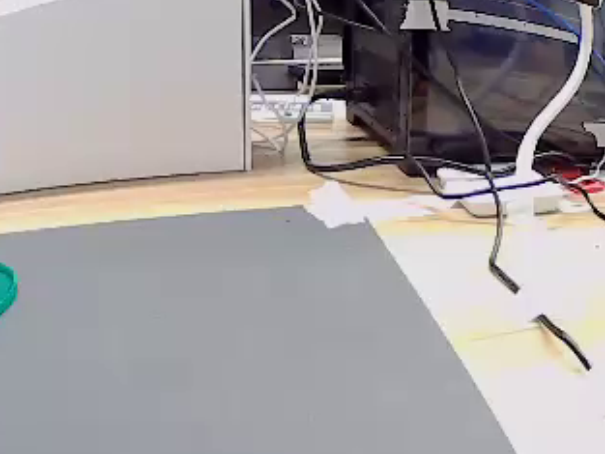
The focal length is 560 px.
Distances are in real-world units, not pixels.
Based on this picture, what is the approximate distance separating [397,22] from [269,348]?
0.340 metres

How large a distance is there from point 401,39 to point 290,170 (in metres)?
0.166

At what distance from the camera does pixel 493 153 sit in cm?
52.2

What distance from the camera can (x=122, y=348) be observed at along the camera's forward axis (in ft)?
0.887

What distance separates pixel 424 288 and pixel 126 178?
30.6cm

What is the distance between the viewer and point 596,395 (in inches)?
8.87

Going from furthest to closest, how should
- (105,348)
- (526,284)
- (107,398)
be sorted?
(526,284) > (105,348) > (107,398)

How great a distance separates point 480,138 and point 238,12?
0.815 feet

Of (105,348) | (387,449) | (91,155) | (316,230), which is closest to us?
(387,449)

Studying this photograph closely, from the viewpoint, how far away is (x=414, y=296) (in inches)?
12.48

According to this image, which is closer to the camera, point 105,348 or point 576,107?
point 105,348

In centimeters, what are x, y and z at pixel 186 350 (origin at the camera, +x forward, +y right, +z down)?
(27.1, -5.9, 6.3)

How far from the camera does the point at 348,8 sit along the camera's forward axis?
0.581 metres

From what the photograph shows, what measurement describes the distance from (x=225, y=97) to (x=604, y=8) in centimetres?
44.8

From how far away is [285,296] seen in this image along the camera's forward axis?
1.040 ft

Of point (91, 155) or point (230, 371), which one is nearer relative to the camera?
point (230, 371)

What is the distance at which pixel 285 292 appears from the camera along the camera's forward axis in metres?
0.322

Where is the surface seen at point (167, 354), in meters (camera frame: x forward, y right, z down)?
(0.267, -0.068, 0.064)

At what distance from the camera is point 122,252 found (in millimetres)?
368

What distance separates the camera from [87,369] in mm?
252

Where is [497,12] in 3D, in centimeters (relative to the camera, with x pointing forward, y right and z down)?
(45.9, 19.2, -21.4)

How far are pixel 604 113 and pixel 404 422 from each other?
0.484m

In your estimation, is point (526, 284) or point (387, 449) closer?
point (387, 449)
